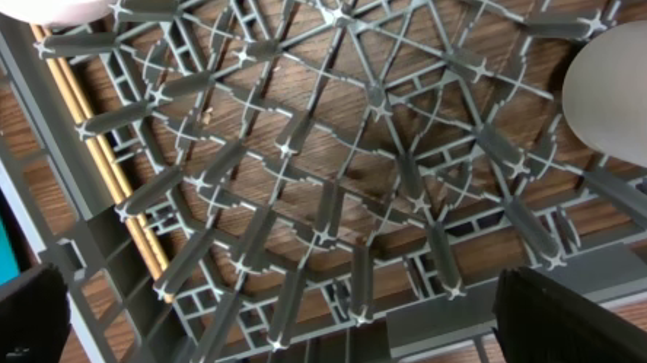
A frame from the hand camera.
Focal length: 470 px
* **the wooden chopstick at (76,102) depth along approach from fingertips:** 23.8 centimeters
* **hand lateral shift for the wooden chopstick at (76,102):** 14.8 centimeters left
